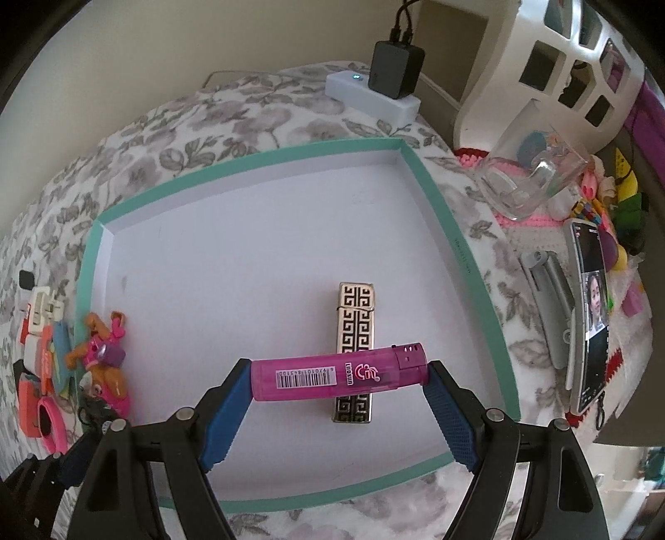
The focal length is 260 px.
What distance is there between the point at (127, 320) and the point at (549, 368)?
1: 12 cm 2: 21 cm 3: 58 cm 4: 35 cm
4: 35 cm
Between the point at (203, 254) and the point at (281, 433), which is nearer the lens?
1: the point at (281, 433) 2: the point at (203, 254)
1: the point at (281, 433)
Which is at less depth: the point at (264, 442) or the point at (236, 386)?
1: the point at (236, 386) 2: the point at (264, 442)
1: the point at (236, 386)
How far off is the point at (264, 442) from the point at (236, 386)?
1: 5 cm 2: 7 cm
2: 7 cm
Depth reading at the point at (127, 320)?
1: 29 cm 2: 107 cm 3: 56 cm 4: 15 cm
4: 15 cm
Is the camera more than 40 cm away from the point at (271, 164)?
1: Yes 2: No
2: No
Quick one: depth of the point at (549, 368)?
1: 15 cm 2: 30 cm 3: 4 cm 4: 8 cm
1: 15 cm
